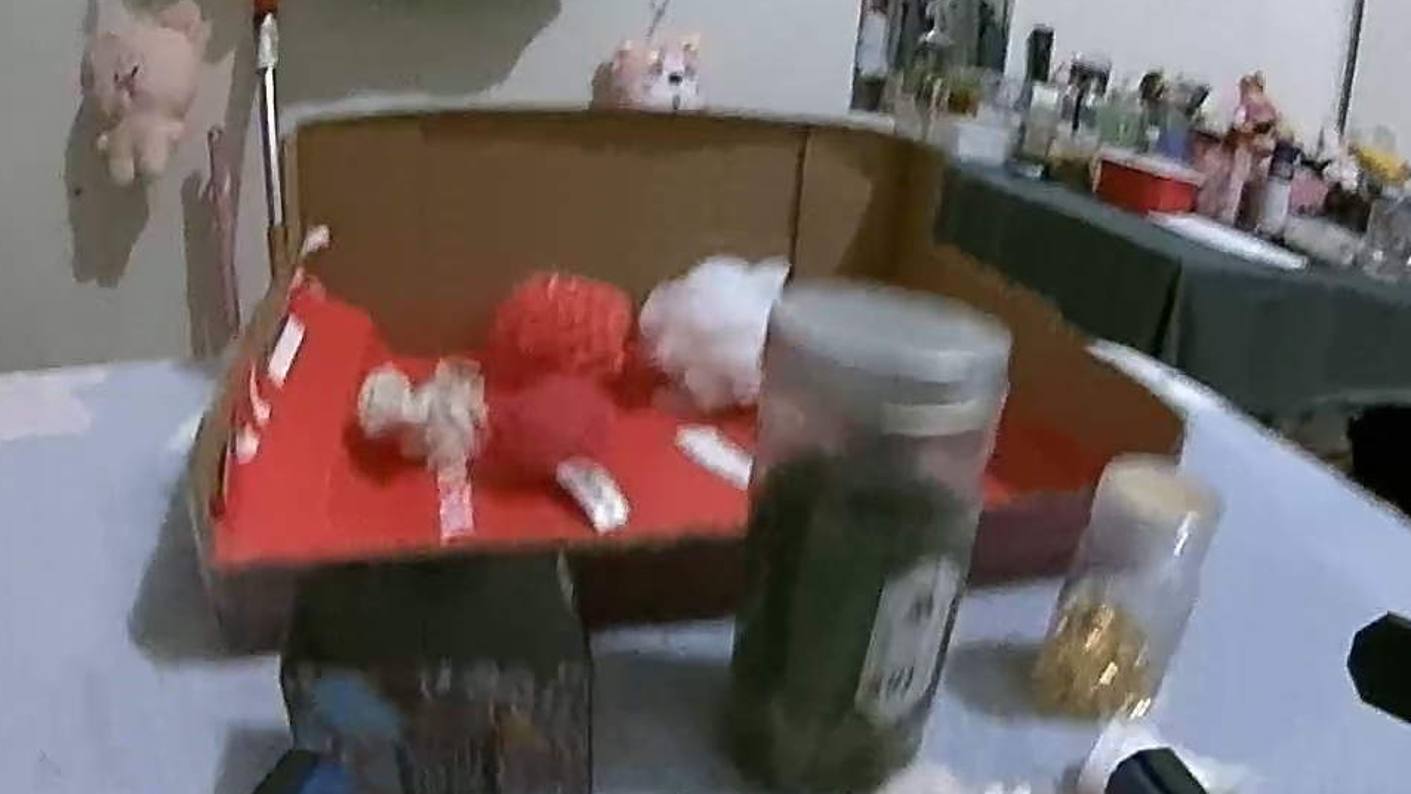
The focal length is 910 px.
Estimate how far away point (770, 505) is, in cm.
21.3
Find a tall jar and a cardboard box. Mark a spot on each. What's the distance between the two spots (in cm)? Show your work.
Tall jar: pixel (884, 388), depth ≈ 18.4 cm
Cardboard box: pixel (440, 208), depth ≈ 45.2 cm
Difference across the image ≈ 22.8 cm
Depth difference = 45.2 - 18.4 = 26.8 cm
Total distance = √(difference across the image² + depth difference²) = √(22.8² + 26.8²) = 35.2 cm
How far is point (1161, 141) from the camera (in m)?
1.39
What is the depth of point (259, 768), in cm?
22.0
